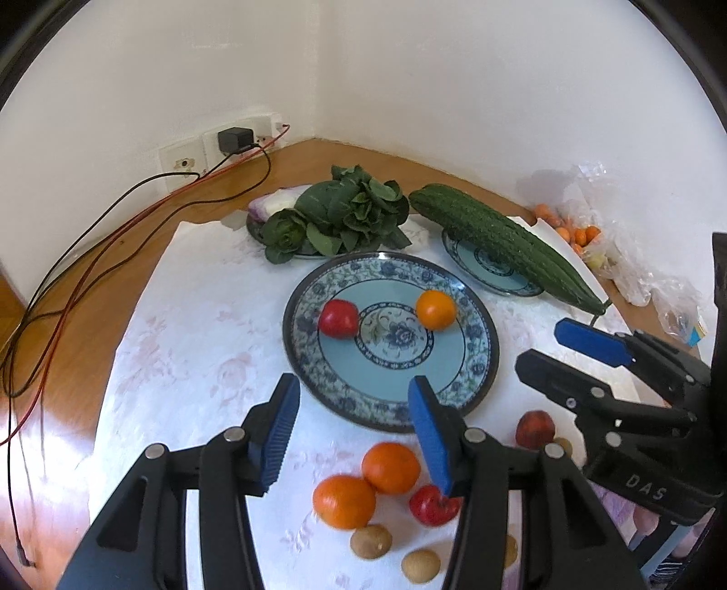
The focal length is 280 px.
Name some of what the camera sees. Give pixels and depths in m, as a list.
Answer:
- red fruit (337, 319): 0.202 m
- orange (436, 310): 0.213 m
- big blue plate (477, 363): 0.206 m

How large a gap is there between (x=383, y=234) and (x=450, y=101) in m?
0.395

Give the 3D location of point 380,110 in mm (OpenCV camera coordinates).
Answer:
(63, -450, 507)

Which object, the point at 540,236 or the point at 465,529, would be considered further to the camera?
the point at 540,236

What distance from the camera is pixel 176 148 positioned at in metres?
0.351

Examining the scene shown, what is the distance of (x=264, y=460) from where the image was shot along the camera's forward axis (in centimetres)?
6.9

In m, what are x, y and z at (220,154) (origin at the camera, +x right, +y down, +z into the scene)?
(-0.256, -0.303, 0.435)

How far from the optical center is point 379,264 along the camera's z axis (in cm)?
27.1

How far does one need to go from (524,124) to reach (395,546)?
2.068ft

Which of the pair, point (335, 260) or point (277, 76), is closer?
point (335, 260)

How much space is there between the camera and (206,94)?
0.333m

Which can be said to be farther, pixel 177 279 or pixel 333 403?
pixel 177 279

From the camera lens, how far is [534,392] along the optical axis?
0.199 m

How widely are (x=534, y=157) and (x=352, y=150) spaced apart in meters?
0.405

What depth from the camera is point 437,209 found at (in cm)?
30.9

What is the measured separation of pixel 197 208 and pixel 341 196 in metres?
0.259

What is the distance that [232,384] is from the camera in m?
0.189

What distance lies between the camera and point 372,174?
1.563ft
